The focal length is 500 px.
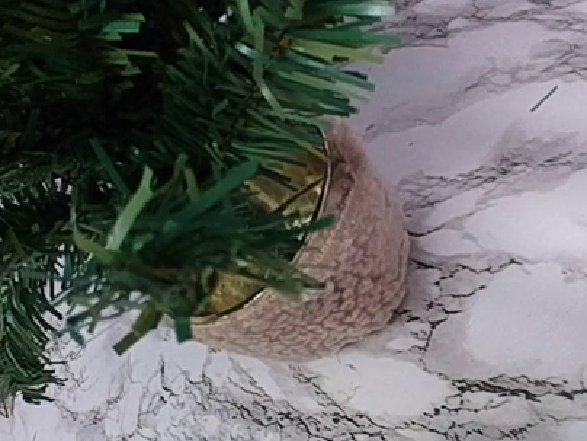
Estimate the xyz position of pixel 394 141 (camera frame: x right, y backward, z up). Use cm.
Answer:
(5.3, -25.8, 4.1)

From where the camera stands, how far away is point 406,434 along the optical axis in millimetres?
175

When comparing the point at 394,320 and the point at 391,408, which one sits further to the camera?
the point at 394,320

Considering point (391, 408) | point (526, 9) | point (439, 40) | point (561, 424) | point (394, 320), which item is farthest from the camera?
point (439, 40)

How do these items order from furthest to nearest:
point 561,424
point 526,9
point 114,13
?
1. point 526,9
2. point 561,424
3. point 114,13

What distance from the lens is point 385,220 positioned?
0.606 ft

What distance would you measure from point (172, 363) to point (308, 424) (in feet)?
0.359

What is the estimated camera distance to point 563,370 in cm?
15.1

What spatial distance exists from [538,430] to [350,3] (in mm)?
142

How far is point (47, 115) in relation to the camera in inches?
4.55

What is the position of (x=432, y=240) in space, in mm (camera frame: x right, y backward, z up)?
(61, -214, -8)

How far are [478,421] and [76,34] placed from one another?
0.171m

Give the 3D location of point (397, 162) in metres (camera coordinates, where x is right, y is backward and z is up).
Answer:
(0.053, -0.250, 0.029)

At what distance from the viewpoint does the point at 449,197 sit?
219 mm

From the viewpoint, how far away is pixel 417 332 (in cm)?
19.6

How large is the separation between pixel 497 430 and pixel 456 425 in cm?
1.6

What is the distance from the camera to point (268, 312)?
16.3 centimetres

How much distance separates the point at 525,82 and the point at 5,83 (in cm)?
21.9

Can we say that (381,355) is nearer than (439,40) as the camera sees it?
Yes

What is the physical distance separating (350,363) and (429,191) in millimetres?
85

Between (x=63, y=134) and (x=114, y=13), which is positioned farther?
(x=63, y=134)

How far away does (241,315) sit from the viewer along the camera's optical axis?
162 millimetres

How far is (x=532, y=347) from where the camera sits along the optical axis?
6.40 inches
